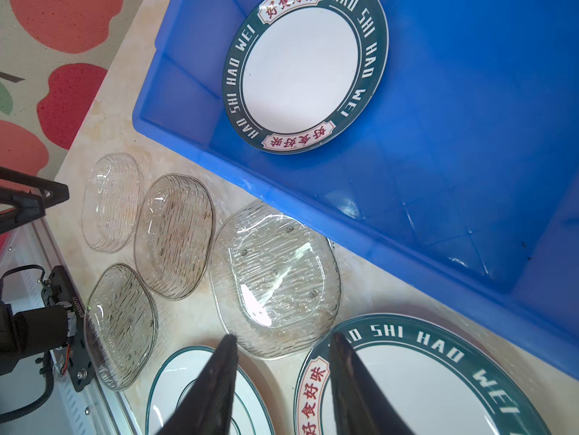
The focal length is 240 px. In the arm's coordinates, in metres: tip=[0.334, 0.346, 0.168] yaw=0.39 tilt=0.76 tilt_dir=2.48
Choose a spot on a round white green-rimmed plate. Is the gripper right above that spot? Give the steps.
Round white green-rimmed plate: pixel (446, 387)
Going straight down, the gripper lands at: (347, 291)
Gap right in the image ≈ 0.072 m
Gap up in the image ≈ -0.063 m
Image right, in the arm's axes = (cos(yaw), sin(yaw)) = (cos(0.39), sin(0.39)) = (0.925, 0.380)
Image up, in the arm's axes = (-sin(yaw), cos(yaw)) = (-0.380, 0.925)
Move = gap right × image right + gap up × image up = 0.072 × (0.925, 0.380) + (-0.063) × (-0.380, 0.925) = (0.091, -0.031) m
Goal = tip + move = (0.334, 0.346) + (0.091, -0.031) = (0.425, 0.315) m
Distance to move = √(0.091² + (-0.031)²) = 0.096 m
Lined up (within 0.02 m)? 0.096 ≥ 0.02, so no
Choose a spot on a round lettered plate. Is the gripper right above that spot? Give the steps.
Round lettered plate: pixel (305, 59)
Going straight down, the gripper lands at: (347, 291)
Gap right in the image ≈ -0.029 m
Gap up in the image ≈ 0.224 m
Image right, in the arm's axes = (cos(yaw), sin(yaw)) = (cos(0.39), sin(0.39)) = (0.925, 0.380)
Image up, in the arm's axes = (-sin(yaw), cos(yaw)) = (-0.380, 0.925)
Move = gap right × image right + gap up × image up = -0.029 × (0.925, 0.380) + 0.224 × (-0.380, 0.925) = (-0.112, 0.196) m
Goal = tip + move = (0.334, 0.346) + (-0.112, 0.196) = (0.222, 0.542) m
Distance to move = √((-0.112)² + 0.196²) = 0.226 m
Lined up (within 0.02 m)? 0.226 ≥ 0.02, so no
